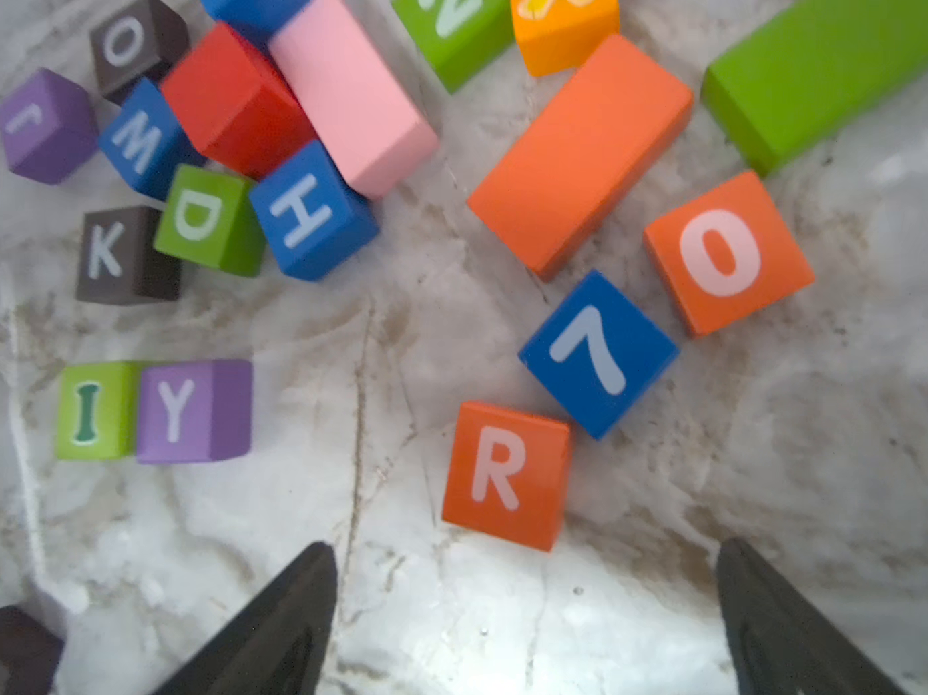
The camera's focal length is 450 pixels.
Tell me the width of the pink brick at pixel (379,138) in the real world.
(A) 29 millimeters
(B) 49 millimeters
A
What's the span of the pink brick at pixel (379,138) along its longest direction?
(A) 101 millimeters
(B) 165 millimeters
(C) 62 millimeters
C
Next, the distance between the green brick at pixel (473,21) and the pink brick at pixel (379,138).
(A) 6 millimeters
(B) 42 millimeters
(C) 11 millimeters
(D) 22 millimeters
B
